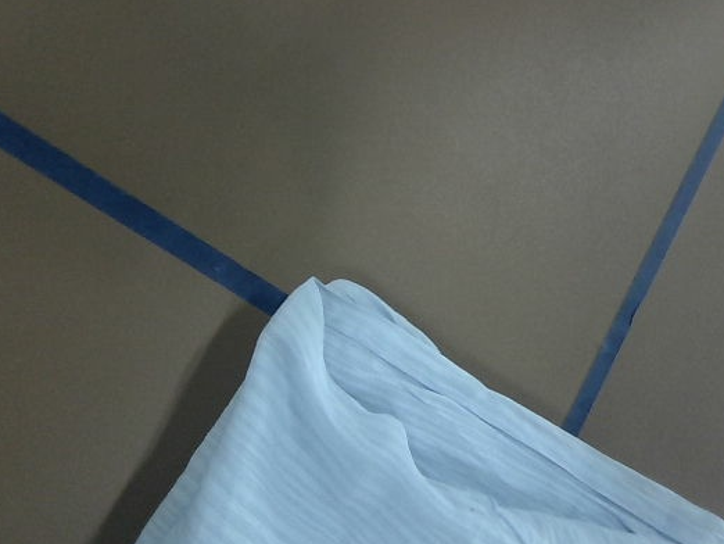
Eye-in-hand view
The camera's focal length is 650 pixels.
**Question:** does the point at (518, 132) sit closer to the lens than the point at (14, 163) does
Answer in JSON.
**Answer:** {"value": false}

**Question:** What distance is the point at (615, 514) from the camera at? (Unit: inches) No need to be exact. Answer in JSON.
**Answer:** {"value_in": 11}

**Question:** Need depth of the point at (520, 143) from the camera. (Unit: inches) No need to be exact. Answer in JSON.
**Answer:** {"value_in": 11}

